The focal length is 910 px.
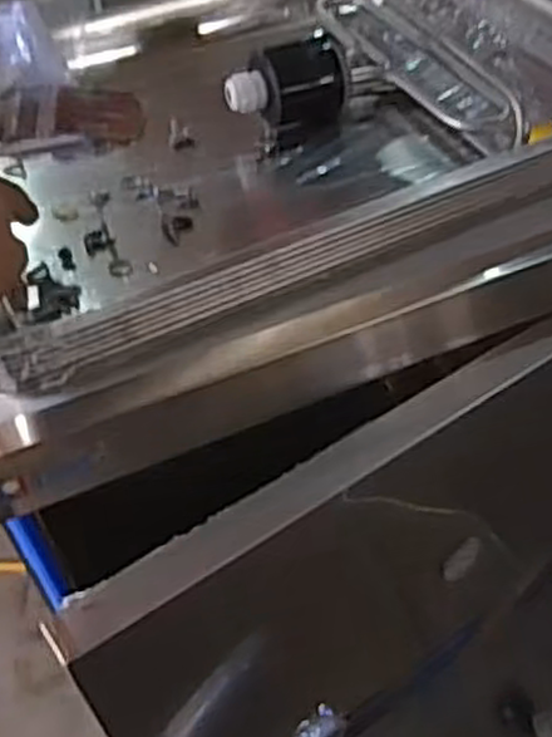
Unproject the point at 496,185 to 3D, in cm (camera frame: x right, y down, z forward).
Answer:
(16.7, -13.7, 67.7)

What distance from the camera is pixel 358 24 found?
34.58 inches

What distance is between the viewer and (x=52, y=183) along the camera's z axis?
0.741m

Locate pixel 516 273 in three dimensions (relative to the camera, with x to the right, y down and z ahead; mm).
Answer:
(199, -78, 734)

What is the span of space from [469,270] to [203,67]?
33.5 centimetres

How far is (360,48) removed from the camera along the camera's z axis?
853 millimetres

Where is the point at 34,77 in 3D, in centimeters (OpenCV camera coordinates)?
(-19.8, -24.4, 81.5)

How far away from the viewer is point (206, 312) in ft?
1.969

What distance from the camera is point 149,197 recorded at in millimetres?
718

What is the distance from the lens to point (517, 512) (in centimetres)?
153.5

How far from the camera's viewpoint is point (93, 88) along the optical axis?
2.810 feet

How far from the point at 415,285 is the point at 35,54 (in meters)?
0.381

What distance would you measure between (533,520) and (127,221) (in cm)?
105.9

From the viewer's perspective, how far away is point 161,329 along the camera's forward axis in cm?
59.4

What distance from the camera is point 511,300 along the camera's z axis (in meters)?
0.740
